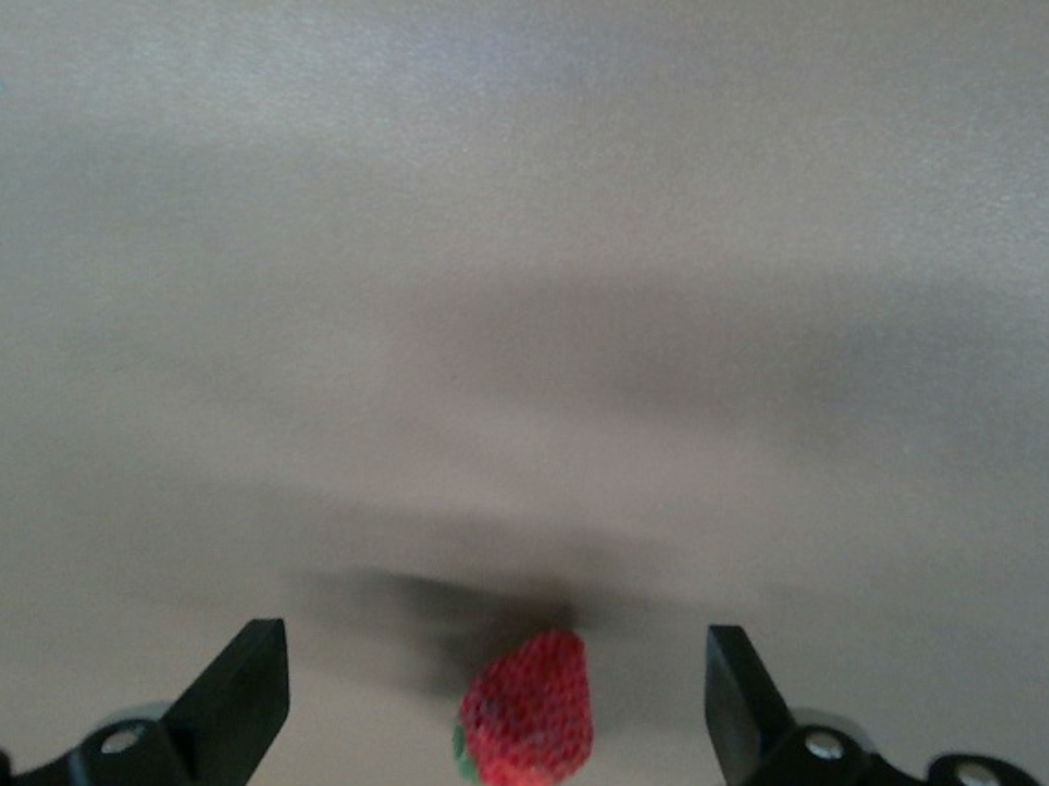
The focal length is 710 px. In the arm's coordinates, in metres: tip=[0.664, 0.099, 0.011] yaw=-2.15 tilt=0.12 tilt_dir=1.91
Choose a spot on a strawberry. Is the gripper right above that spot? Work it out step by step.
Strawberry: at (530, 741)
Going straight down, the gripper lands at: (509, 612)
Error right in the picture ≈ 0.007 m
Error up in the picture ≈ -0.016 m
Picture right, in the arm's axes = (cos(yaw), sin(yaw)) = (cos(-2.15), sin(-2.15)) = (-0.547, -0.837)
Picture up, in the arm's axes = (-sin(yaw), cos(yaw)) = (0.837, -0.547)
Move = error right × picture right + error up × picture up = 0.007 × (-0.547, -0.837) + (-0.016) × (0.837, -0.547) = (-0.017, 0.003) m
Target = tip + move = (0.664, 0.099) + (-0.017, 0.003) = (0.647, 0.102) m
Length of the move = √((-0.017)² + 0.003²) = 0.017 m
Lined up (within 0.02 m)? 0.017 < 0.02, so yes
